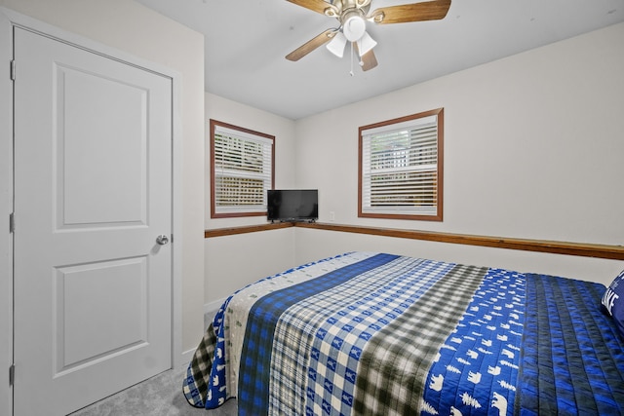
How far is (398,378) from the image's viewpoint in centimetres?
81

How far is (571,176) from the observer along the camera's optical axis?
6.76 ft

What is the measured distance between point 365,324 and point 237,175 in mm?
2823

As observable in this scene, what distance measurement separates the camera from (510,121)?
91.5 inches

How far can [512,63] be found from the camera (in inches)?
90.5

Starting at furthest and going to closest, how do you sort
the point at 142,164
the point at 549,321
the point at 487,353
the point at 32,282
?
1. the point at 142,164
2. the point at 32,282
3. the point at 549,321
4. the point at 487,353

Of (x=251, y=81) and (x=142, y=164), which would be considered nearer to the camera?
(x=142, y=164)

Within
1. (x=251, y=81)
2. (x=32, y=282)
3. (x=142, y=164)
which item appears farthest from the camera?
(x=251, y=81)

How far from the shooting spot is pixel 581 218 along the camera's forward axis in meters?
2.03

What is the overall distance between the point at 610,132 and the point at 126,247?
11.8 ft

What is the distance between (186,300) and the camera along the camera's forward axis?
6.50ft

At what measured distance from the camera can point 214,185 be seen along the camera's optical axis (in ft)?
10.2

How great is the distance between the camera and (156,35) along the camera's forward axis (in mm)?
1788

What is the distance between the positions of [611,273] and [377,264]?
168 centimetres

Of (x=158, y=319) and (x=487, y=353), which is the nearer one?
(x=487, y=353)

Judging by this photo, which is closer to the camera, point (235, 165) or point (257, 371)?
point (257, 371)

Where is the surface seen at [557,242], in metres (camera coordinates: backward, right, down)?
(-2.10, 2.04, 0.28)

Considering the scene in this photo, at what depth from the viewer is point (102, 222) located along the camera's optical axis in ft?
5.23

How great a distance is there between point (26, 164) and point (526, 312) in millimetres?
2632

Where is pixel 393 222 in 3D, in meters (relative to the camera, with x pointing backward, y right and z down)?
(-3.10, 1.00, 0.18)

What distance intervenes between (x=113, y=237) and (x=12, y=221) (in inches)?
17.2

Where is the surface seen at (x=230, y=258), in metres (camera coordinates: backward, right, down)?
(-3.07, -0.99, 0.62)

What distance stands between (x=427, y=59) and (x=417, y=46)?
0.28 metres
